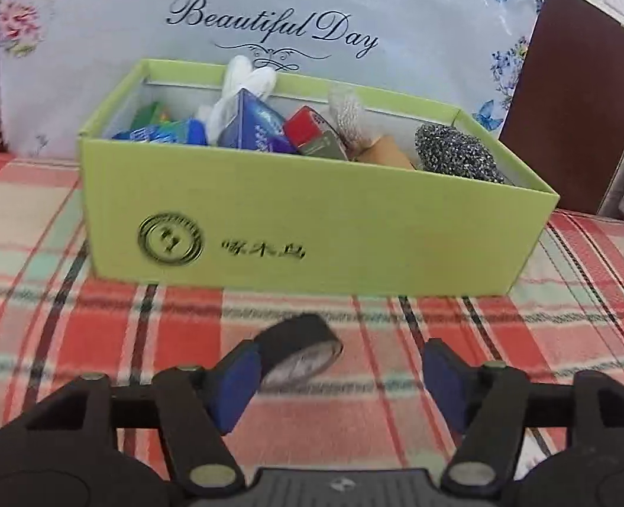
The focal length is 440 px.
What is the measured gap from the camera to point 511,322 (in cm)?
27.7

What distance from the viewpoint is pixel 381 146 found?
0.976ft

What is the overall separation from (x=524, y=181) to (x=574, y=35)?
0.226 m

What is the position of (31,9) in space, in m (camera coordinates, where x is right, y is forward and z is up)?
(-0.231, 0.260, 0.191)

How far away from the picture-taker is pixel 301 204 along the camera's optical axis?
22.0cm

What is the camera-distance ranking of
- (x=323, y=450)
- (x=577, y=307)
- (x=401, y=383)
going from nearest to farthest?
(x=323, y=450), (x=401, y=383), (x=577, y=307)

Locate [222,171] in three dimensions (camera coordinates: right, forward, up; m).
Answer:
(-0.042, 0.201, 0.038)

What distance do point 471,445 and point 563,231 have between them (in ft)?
1.365

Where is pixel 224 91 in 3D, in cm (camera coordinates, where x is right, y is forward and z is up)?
(-6.6, 30.5, 11.9)

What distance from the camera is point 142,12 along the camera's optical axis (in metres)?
0.287

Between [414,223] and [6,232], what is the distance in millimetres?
261

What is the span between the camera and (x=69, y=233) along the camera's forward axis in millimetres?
257

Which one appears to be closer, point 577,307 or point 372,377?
point 372,377

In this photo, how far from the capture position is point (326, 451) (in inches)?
7.13

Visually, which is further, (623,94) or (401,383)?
(623,94)

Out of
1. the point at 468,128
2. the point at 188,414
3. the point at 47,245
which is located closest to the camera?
the point at 188,414

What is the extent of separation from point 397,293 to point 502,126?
243 mm

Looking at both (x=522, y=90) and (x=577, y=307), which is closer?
(x=577, y=307)

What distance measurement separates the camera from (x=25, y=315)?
0.197m

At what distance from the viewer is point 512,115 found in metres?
0.397

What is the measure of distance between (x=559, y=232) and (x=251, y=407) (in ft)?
1.188

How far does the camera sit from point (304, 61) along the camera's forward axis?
0.336 m

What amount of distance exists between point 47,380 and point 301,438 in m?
0.122
